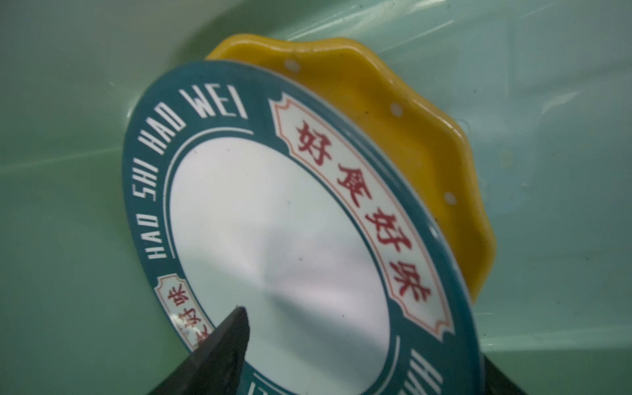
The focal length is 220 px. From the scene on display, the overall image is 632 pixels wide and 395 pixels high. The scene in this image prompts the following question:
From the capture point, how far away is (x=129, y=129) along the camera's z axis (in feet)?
0.333

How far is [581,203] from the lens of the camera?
108mm

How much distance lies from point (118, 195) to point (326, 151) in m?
0.149

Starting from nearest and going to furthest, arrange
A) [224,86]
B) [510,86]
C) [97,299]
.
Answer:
[224,86] → [510,86] → [97,299]

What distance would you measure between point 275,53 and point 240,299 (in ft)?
0.367

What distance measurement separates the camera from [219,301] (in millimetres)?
121

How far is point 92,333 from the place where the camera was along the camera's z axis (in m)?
0.119

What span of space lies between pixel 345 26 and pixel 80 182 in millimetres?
163

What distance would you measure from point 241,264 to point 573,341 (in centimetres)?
19.5

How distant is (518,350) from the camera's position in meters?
0.140

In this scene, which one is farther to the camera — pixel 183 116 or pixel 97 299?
pixel 97 299

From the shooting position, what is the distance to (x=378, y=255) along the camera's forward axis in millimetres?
68

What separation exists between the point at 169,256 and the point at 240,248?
0.167 ft

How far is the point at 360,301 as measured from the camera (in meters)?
0.080

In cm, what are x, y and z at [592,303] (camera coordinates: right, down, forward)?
(14.2, 5.8, 12.2)

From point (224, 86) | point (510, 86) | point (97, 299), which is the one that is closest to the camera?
point (224, 86)

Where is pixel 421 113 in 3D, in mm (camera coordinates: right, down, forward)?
(35, -30, 89)

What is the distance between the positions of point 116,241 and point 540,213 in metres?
0.238

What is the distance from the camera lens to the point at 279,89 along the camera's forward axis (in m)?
0.062

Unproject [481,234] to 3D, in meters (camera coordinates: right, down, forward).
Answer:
(0.065, 0.018, 0.098)

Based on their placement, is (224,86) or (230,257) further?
(230,257)

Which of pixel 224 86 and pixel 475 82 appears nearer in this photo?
pixel 224 86

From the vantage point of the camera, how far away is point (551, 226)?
0.373 feet
